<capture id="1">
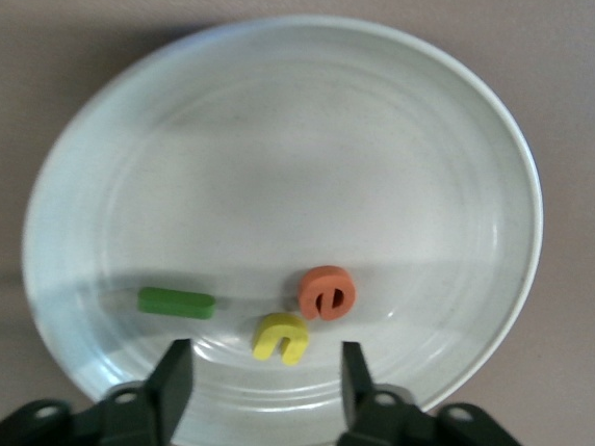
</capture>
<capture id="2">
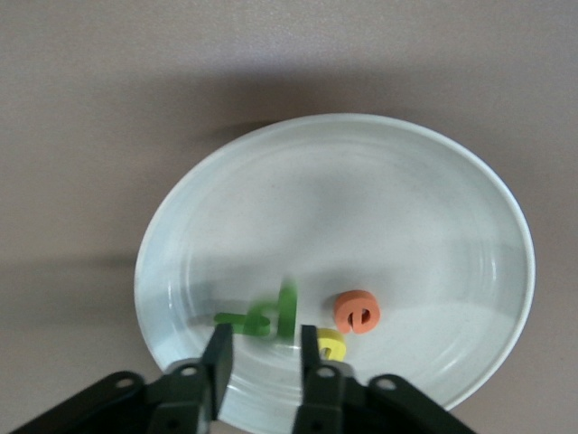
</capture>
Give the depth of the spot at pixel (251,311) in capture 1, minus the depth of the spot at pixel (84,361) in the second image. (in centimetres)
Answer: -4.1cm
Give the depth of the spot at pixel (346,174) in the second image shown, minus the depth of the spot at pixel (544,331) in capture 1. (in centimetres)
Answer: -5.3cm
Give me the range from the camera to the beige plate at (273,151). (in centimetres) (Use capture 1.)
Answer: 15.5cm
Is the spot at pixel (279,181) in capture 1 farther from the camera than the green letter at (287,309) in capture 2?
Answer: no
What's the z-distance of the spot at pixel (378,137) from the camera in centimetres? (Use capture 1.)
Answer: 15.7cm
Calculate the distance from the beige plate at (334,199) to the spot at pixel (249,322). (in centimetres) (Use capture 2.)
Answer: 8.7cm
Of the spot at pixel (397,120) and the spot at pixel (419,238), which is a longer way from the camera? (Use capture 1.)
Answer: the spot at pixel (419,238)
